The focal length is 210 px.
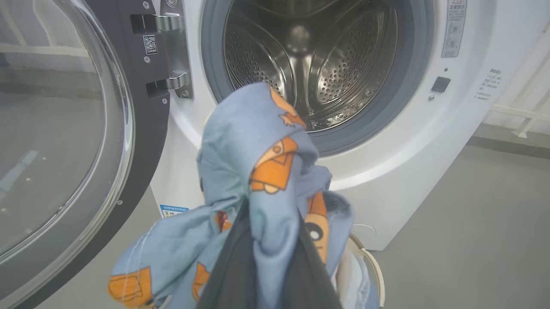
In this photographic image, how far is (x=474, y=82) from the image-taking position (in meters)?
0.298

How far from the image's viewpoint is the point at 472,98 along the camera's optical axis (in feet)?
1.022

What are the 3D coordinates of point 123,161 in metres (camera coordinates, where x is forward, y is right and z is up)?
(0.261, -0.189, -0.012)

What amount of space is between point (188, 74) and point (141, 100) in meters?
0.083

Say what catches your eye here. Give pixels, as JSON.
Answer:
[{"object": "blue printed garment", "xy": [249, 142]}]

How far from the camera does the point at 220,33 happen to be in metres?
0.286

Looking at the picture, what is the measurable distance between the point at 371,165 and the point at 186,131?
1.125ft

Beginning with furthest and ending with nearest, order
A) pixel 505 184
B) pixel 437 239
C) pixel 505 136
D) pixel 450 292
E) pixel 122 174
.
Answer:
pixel 505 136
pixel 505 184
pixel 437 239
pixel 450 292
pixel 122 174

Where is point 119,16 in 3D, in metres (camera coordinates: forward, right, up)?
(0.204, -0.157, 0.137)

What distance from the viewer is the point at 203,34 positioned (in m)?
0.282

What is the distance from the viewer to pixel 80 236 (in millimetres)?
242

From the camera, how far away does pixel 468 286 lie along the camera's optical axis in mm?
523

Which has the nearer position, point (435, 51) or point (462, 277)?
point (435, 51)

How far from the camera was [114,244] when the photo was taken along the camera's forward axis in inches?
19.83

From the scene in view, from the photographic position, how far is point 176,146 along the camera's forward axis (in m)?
0.374

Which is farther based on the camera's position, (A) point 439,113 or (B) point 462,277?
(B) point 462,277

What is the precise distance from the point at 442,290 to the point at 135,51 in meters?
0.782

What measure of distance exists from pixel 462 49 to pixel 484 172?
3.440 ft
